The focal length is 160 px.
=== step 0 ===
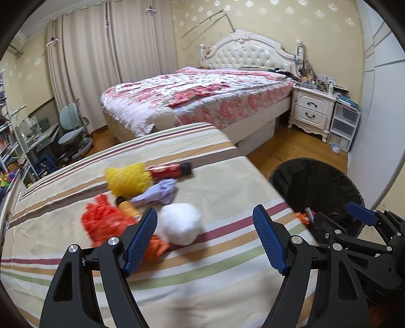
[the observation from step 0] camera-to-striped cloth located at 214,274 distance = 0.131m
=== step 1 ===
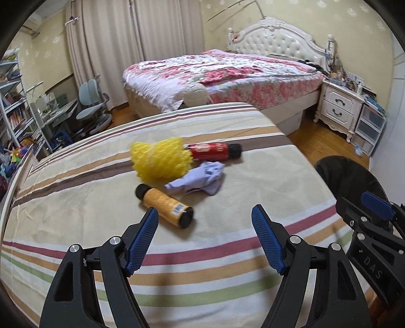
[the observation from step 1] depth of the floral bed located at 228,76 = 0.591m
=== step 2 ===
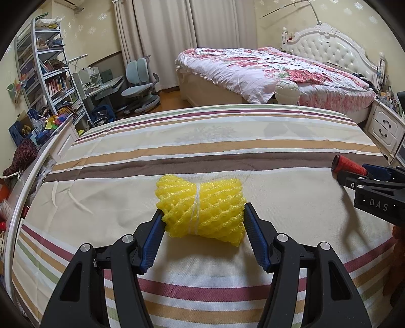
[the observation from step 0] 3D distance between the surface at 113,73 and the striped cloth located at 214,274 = 2.926m
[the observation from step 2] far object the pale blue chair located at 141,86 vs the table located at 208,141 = the pale blue chair
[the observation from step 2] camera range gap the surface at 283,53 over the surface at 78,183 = 1.301m
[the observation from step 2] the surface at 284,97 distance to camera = 0.421m
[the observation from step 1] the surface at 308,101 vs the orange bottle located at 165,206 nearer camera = the orange bottle located at 165,206
